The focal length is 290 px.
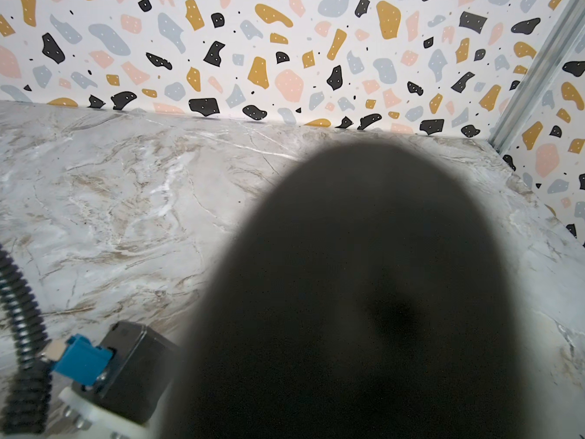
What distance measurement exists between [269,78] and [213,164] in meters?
0.21

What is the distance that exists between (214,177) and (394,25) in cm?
41.3

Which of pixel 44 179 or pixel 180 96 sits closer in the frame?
pixel 44 179

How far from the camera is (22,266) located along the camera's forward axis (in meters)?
0.33

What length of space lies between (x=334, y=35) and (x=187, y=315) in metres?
0.50

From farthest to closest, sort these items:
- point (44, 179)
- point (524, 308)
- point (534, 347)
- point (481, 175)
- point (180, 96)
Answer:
point (180, 96) → point (481, 175) → point (44, 179) → point (524, 308) → point (534, 347)

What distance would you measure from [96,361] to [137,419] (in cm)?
2.7

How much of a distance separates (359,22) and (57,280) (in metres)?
0.57

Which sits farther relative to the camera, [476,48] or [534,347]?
[476,48]

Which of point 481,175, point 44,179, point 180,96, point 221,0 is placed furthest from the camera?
point 180,96

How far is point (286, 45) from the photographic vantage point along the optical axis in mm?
538

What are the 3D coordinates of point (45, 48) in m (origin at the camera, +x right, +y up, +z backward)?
(-0.419, 0.272, -0.518)

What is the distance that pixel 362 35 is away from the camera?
532mm

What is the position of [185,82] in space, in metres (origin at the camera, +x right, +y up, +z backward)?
(-0.204, 0.246, -0.571)

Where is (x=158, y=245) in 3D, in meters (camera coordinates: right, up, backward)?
(-0.161, -0.029, -0.362)

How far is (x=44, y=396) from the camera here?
107mm

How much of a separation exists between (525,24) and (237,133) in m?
0.58

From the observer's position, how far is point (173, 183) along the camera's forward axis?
439 millimetres

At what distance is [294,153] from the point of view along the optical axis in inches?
20.74

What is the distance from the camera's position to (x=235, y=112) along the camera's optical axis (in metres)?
0.61

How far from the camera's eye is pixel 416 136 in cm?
62.5

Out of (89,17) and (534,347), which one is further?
(89,17)

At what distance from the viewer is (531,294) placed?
366mm
